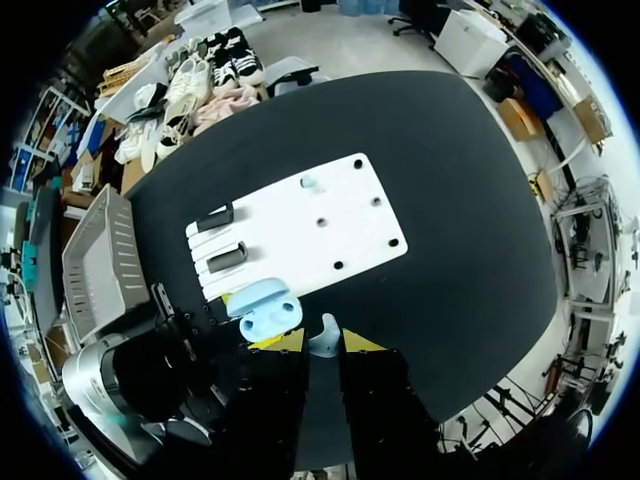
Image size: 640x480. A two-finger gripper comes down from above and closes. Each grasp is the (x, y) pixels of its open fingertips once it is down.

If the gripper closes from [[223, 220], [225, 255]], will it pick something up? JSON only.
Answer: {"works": false, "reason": "finger_hits_object"}

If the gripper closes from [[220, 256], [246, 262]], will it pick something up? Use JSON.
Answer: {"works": false, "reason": "too_narrow"}

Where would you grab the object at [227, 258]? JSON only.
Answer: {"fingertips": [[228, 245], [238, 273]]}

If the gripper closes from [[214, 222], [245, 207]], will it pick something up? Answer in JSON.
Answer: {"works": false, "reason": "finger_hits_object"}

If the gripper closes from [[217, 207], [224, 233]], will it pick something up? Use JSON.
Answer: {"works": true}

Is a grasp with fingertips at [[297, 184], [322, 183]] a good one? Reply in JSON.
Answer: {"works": true}

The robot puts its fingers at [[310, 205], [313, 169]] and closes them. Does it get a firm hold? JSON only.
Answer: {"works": true}

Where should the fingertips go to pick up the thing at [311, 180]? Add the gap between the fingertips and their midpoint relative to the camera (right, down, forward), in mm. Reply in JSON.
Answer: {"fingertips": [[296, 189], [323, 183]], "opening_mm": 38, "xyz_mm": [-20, -87, 275]}

